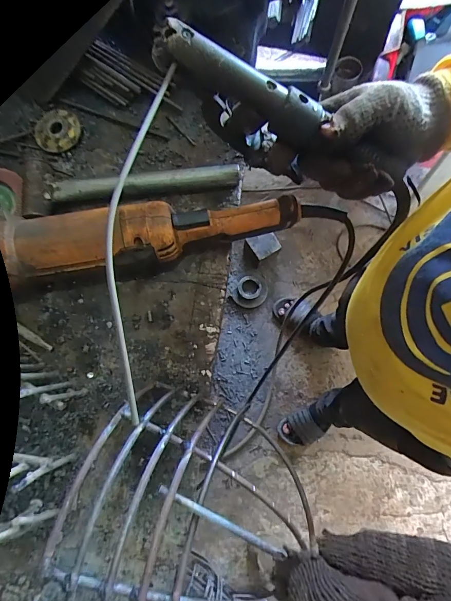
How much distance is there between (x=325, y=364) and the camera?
1.220m

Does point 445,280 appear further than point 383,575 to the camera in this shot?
Yes

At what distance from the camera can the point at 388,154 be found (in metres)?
0.300

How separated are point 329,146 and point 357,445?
44.25 inches

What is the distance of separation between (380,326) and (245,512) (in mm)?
1042

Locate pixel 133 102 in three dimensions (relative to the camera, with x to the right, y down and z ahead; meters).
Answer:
(-0.113, -0.242, 0.420)

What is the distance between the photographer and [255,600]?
101.6 cm

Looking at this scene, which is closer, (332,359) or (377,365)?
(377,365)

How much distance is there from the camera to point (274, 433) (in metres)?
1.164

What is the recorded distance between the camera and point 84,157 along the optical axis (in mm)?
410

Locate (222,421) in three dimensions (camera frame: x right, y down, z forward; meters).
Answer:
(-0.011, 0.413, 1.168)

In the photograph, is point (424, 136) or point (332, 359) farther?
point (332, 359)

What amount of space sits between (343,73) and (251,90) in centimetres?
96.3

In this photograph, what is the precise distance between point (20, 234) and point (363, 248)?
4.075 ft

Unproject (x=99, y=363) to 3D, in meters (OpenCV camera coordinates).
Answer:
(-0.132, 0.066, 0.358)

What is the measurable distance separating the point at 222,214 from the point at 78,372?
220 mm

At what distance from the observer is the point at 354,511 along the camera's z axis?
111.2 centimetres

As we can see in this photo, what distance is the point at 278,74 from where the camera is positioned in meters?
1.403

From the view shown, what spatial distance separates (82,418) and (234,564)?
3.419ft

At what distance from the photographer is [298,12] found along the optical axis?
1.014 m

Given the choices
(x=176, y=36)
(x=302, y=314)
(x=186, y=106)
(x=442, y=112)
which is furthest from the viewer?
(x=302, y=314)

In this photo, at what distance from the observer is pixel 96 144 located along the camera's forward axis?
414 mm

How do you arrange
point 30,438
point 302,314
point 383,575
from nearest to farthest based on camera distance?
point 383,575
point 30,438
point 302,314
